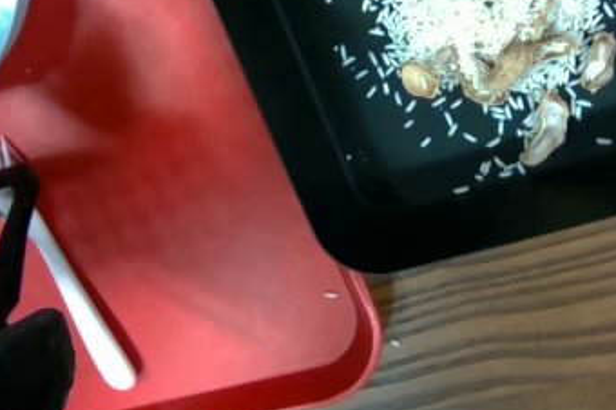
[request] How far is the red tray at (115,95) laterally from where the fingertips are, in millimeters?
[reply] 118 millimeters to the left
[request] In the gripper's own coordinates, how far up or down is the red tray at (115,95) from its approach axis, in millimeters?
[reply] 36 millimeters down
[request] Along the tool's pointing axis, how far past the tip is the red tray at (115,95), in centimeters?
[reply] approx. 20 centimeters
